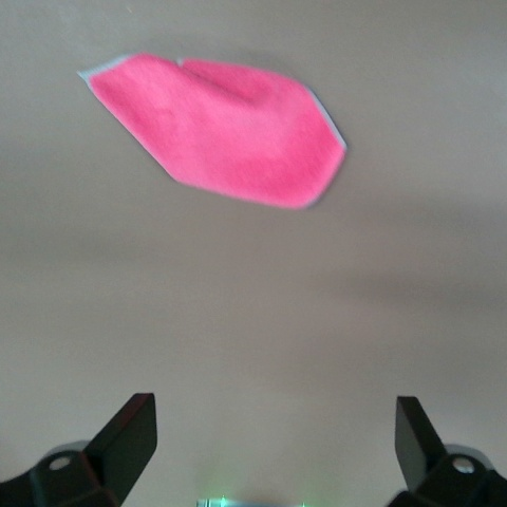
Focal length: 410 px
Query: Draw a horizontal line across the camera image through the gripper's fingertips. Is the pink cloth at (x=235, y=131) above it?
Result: yes
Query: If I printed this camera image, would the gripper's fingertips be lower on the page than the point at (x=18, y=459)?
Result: no
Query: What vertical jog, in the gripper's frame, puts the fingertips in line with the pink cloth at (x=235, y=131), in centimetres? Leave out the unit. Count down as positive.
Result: -16.4
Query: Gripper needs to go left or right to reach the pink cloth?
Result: left
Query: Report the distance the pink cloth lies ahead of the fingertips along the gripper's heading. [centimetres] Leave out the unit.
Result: 32.0
